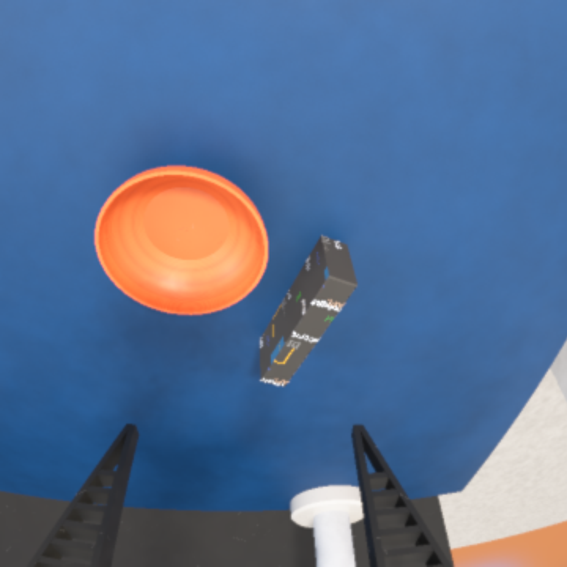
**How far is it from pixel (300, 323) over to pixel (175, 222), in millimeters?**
82

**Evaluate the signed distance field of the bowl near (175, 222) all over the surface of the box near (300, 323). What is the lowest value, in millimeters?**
26

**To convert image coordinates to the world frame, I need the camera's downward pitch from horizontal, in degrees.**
50

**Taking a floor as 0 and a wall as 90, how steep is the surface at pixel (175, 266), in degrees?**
29

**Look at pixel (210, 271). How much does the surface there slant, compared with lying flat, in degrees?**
34

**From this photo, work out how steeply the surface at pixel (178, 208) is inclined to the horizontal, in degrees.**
0

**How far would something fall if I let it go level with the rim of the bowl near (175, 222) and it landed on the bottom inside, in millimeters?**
22

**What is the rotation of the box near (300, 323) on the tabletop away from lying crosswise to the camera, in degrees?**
66

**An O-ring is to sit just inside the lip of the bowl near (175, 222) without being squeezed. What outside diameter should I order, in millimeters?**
80

